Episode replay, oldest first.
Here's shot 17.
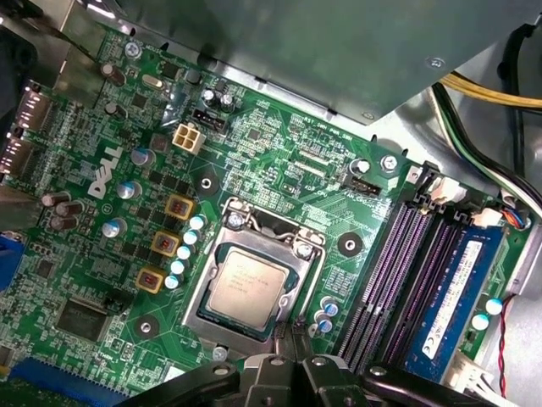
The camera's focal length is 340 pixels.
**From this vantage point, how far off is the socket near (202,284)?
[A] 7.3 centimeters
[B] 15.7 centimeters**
[B] 15.7 centimeters

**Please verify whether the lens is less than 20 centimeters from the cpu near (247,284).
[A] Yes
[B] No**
[A] Yes

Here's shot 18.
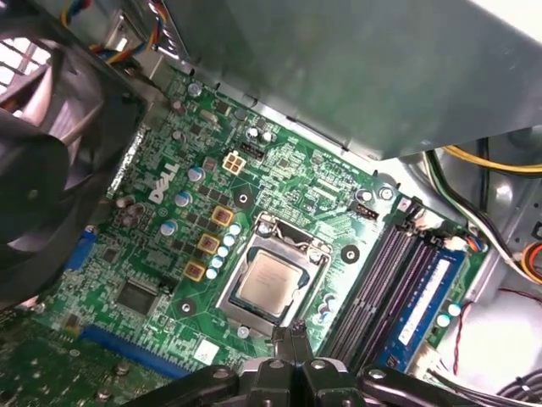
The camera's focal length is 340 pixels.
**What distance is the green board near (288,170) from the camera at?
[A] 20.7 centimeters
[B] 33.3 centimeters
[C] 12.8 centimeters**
[A] 20.7 centimeters

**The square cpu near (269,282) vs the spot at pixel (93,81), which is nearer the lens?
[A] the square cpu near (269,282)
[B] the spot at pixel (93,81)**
[B] the spot at pixel (93,81)

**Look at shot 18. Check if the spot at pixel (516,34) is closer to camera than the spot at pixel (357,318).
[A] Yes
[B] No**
[A] Yes

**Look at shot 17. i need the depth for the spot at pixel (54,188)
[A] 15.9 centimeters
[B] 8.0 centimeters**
[A] 15.9 centimeters

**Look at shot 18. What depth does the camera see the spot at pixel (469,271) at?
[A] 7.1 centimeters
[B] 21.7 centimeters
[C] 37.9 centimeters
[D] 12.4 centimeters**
[B] 21.7 centimeters

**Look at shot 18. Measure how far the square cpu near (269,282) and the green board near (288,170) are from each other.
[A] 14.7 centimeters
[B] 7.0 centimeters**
[B] 7.0 centimeters

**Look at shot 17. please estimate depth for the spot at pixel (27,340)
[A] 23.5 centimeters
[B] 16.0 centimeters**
[B] 16.0 centimeters

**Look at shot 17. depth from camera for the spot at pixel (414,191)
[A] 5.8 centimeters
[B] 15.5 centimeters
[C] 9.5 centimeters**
[B] 15.5 centimeters

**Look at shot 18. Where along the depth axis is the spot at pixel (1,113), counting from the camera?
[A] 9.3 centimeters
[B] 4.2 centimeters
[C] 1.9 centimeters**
[A] 9.3 centimeters

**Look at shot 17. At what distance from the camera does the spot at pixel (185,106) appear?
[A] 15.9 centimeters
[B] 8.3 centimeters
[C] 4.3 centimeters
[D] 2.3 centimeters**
[A] 15.9 centimeters

